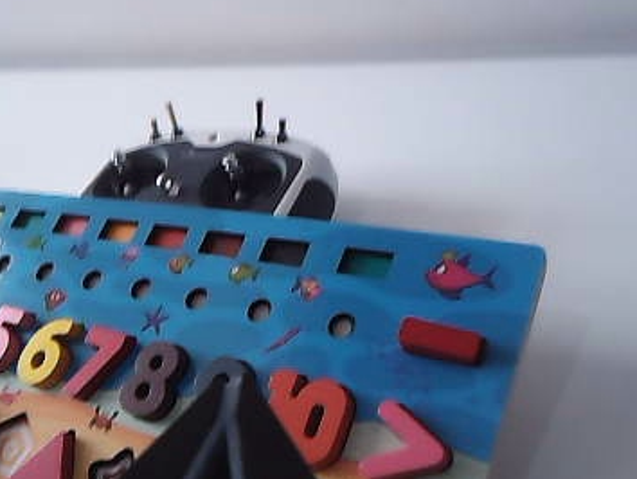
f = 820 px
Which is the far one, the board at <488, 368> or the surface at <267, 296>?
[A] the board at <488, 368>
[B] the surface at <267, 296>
B
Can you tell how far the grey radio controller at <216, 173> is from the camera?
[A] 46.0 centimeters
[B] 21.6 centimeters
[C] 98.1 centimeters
A
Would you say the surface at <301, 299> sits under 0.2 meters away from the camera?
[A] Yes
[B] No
B
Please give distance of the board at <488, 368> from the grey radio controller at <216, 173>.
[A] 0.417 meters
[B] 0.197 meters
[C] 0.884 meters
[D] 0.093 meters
B
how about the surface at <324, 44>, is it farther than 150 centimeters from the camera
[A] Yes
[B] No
B
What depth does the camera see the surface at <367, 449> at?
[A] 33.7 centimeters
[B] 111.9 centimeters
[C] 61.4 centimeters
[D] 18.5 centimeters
A
